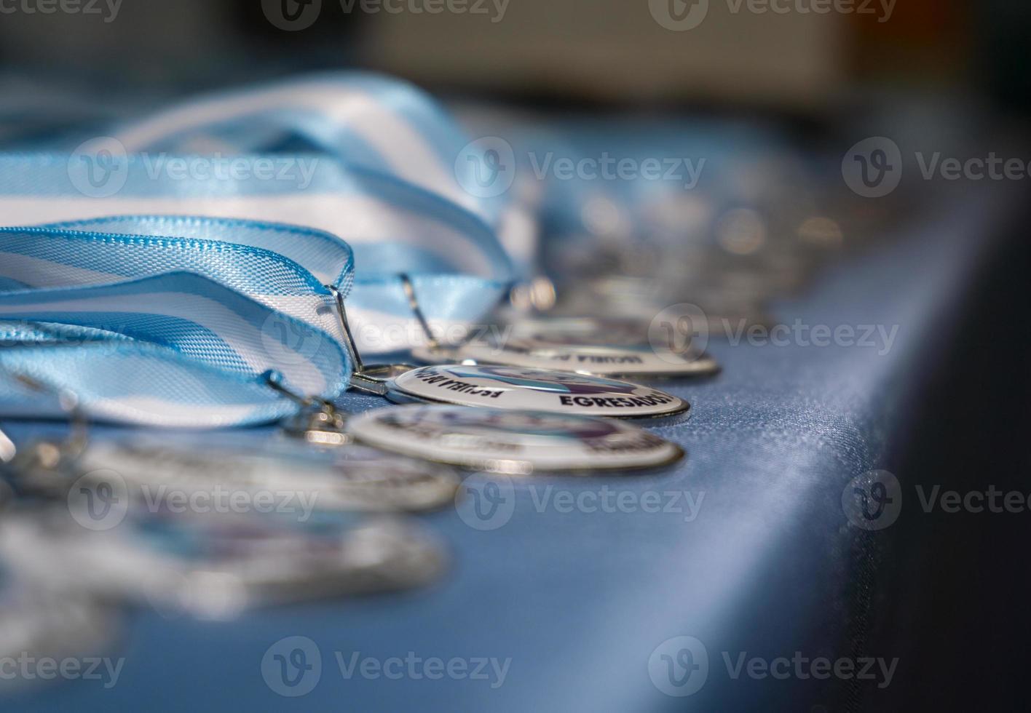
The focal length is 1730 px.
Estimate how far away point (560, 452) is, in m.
0.25
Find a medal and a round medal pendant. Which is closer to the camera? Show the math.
Medal: pixel (274, 471), depth ≈ 22.4 cm
Round medal pendant: pixel (515, 440), depth ≈ 25.3 cm
Depths: 22.4 < 25.3
Answer: medal
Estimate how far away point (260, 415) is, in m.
0.27
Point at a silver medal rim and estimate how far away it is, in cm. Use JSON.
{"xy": [527, 463], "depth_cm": 24.6}
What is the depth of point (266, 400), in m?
0.28
